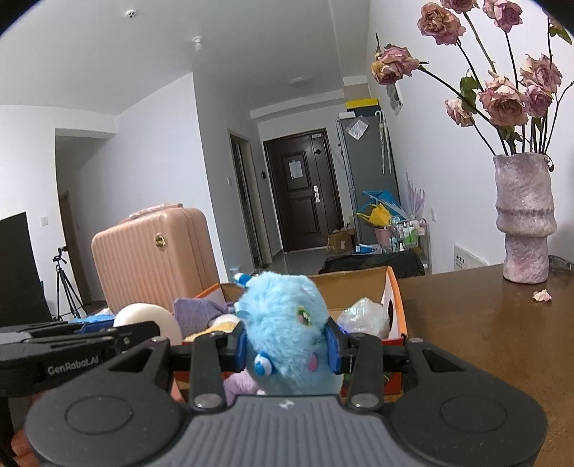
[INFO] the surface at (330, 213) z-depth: 465.5 centimeters
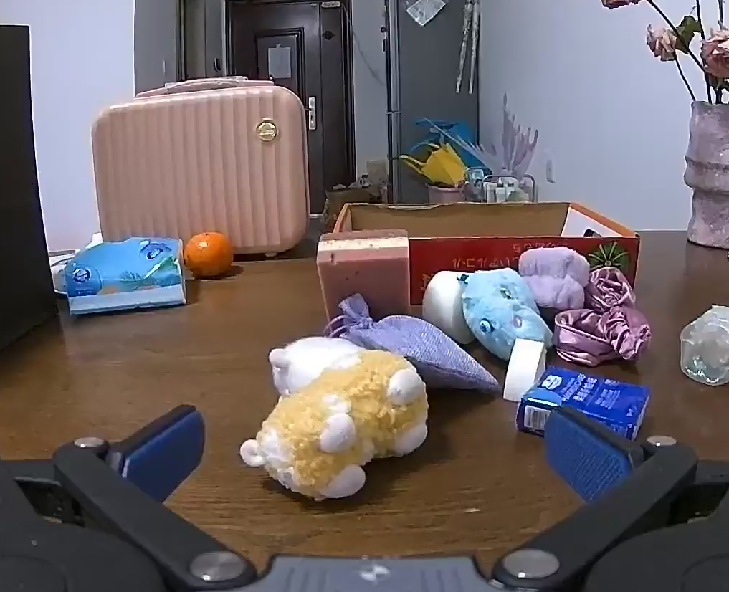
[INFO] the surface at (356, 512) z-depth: 25.7 centimeters
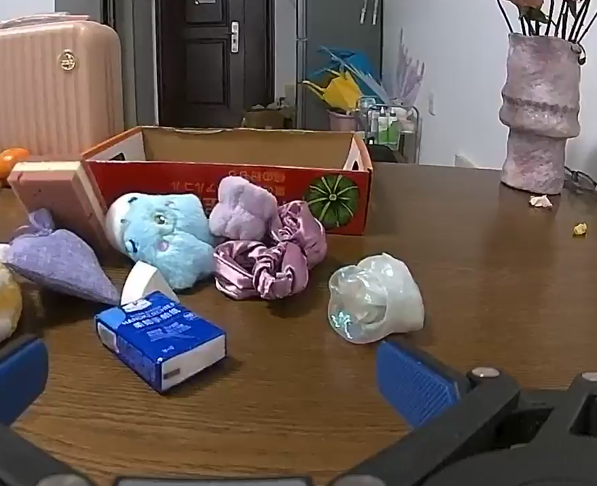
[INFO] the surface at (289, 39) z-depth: 465.0 centimeters
